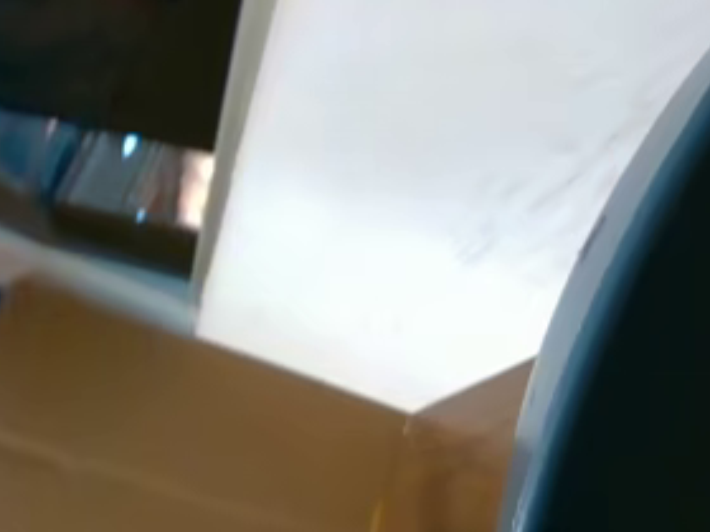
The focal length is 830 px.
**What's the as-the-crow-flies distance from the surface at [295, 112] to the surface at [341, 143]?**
Approximately 0.039 metres.

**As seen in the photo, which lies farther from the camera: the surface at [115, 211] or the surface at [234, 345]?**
That's the surface at [234, 345].

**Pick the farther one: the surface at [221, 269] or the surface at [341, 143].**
The surface at [221, 269].

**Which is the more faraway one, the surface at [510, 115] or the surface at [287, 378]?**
That's the surface at [287, 378].

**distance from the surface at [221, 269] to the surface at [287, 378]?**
roughly 0.351 metres

